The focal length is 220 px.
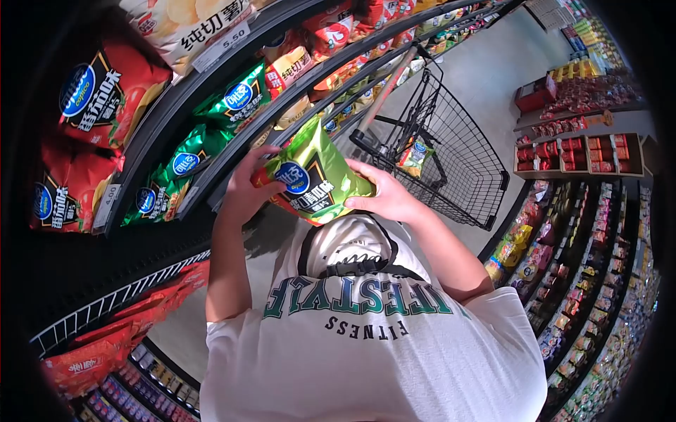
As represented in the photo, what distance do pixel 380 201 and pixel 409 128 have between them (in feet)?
1.911

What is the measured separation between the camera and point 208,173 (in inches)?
18.47

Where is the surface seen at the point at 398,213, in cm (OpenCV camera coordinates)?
(10.2, -1.2, 35.0)

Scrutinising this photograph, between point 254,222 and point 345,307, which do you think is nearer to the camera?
point 345,307

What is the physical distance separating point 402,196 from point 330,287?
190 mm

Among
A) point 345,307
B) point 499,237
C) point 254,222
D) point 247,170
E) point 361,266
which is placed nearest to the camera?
point 345,307

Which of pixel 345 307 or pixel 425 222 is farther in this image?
pixel 425 222

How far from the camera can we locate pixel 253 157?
0.301 meters

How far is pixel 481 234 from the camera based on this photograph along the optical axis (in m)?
1.560

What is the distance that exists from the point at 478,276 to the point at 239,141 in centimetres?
60.1

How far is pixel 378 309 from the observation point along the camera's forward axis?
25.6 centimetres

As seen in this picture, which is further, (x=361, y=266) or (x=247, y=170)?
(x=361, y=266)

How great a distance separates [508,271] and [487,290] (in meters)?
1.473

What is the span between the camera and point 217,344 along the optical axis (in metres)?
0.274

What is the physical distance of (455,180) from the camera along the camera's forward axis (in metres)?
1.036

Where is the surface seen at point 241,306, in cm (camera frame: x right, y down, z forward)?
(-17.9, 16.0, 35.0)

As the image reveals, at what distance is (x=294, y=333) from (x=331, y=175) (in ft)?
0.720

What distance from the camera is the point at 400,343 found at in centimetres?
20.1

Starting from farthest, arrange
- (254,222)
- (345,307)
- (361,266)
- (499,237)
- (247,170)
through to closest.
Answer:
(499,237)
(254,222)
(361,266)
(247,170)
(345,307)

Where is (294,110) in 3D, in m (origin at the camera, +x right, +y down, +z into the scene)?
(-0.131, -0.340, 0.596)

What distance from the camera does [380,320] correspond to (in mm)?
238

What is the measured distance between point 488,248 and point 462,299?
1.504 m

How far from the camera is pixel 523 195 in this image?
157.3cm
